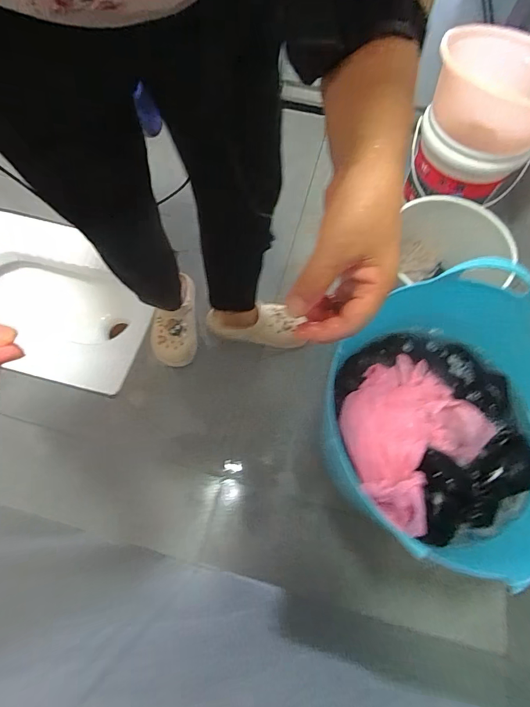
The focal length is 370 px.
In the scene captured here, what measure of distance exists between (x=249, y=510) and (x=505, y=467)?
0.502 meters

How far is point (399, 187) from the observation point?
239 millimetres

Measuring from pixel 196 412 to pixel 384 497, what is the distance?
504 mm

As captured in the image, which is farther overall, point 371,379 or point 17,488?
point 17,488

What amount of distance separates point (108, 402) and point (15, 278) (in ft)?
1.600

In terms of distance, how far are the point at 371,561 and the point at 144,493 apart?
0.510 meters

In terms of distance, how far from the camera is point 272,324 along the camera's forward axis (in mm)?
907

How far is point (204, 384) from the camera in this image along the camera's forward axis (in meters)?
0.945

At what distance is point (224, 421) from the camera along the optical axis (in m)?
0.915

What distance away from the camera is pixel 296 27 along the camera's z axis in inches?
9.87

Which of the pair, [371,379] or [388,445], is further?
[371,379]

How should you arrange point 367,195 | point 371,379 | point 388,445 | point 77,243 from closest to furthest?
point 367,195 < point 388,445 < point 371,379 < point 77,243

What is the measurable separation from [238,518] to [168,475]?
0.619 ft

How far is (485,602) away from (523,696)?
14.7cm

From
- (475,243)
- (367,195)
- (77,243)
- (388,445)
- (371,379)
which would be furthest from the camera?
(77,243)

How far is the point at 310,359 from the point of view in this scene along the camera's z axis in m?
0.934

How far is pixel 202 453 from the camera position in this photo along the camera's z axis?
884mm

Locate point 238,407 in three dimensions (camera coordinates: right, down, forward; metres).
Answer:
(-0.066, 0.134, 0.926)

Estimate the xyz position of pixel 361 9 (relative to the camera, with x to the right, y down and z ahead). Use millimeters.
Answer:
(63, -226, 245)

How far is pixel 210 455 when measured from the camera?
88.2 centimetres

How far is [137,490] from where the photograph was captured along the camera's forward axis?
83.4 cm

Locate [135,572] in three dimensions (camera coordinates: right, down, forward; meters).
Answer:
(-0.254, 0.430, 0.729)
